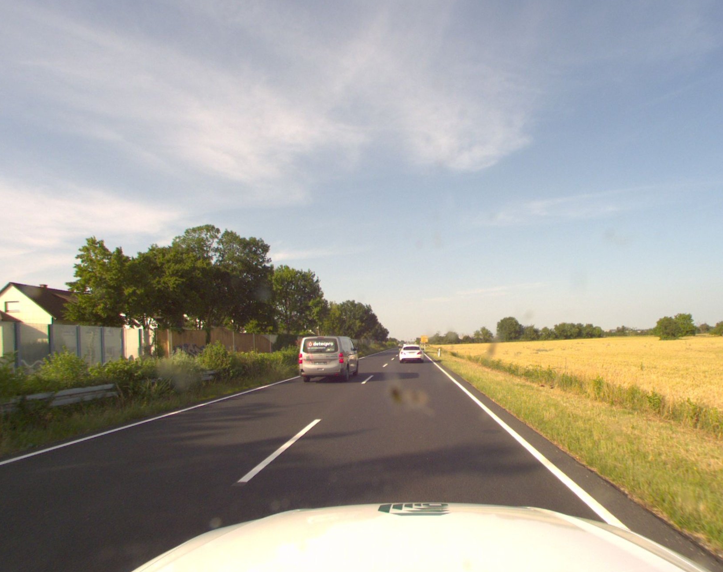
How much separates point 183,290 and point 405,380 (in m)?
29.5

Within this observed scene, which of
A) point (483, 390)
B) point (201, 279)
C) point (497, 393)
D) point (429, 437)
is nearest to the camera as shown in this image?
point (429, 437)

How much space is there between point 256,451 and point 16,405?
5.10m

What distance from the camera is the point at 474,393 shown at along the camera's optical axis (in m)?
12.3

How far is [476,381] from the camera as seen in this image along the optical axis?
1501cm

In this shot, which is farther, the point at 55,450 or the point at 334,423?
the point at 334,423

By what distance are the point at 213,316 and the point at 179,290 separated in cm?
1356

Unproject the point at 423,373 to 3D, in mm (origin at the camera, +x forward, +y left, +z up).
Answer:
(20922, -3181, -4386)

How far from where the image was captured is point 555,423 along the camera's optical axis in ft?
23.3

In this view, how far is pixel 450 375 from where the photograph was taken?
1906 cm

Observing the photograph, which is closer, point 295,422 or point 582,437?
point 582,437

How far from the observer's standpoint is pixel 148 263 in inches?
1685

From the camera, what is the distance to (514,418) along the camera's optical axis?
25.9 ft

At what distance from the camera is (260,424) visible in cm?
842

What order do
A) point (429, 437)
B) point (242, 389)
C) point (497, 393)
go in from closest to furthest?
point (429, 437) → point (497, 393) → point (242, 389)

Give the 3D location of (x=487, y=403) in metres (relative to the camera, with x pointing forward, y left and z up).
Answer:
(10.27, -3.20, -2.91)

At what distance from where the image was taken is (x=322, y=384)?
55.1 feet

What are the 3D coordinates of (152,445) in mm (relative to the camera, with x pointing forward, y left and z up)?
(6906, 3290, -2519)

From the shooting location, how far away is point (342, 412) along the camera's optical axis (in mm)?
9502

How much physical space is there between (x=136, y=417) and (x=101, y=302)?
90.3 feet

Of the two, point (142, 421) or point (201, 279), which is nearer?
point (142, 421)

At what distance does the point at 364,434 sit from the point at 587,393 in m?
12.1

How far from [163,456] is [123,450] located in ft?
2.84
